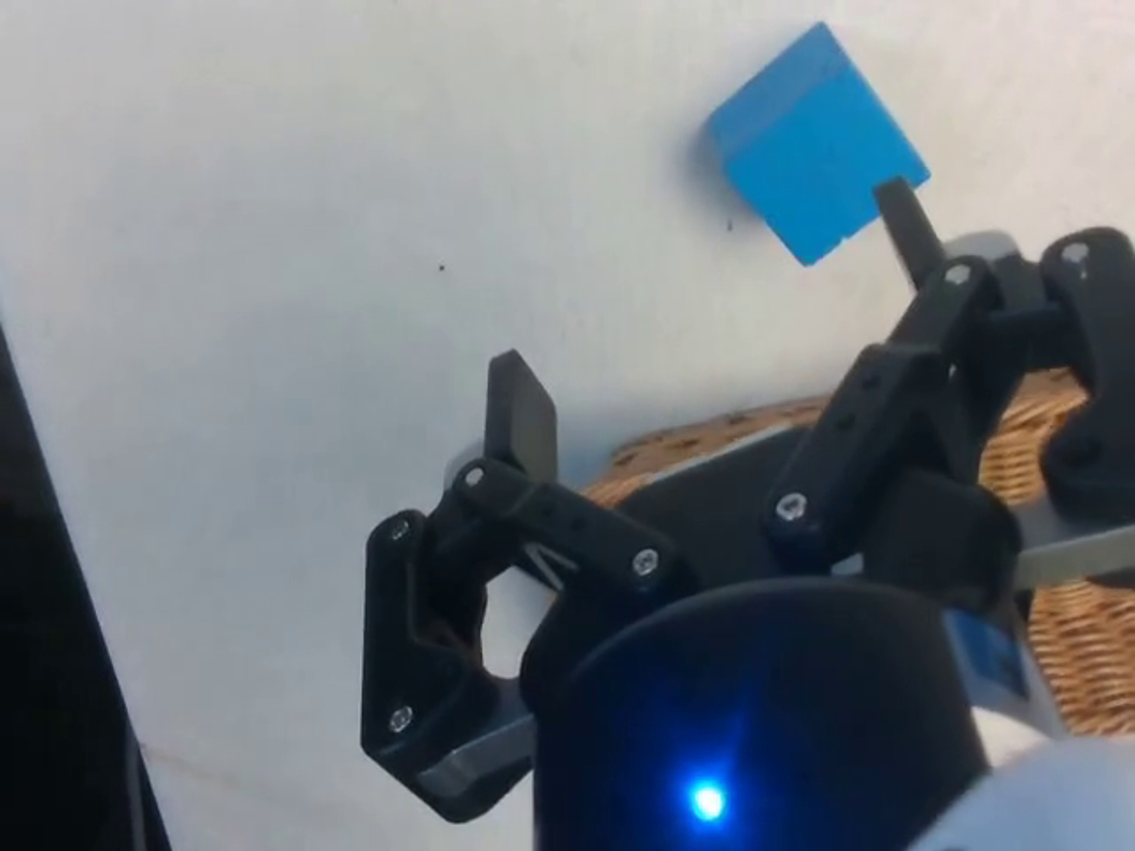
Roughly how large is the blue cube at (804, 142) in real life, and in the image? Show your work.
True size ≈ 6.7 cm
Endpoints: (755, 75), (866, 225)
Apparent size = sqrt((866 - 755)^2 + (225 - 75)^2) = 187 px
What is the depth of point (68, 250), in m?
0.43
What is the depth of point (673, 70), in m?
0.38
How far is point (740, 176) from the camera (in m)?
0.35
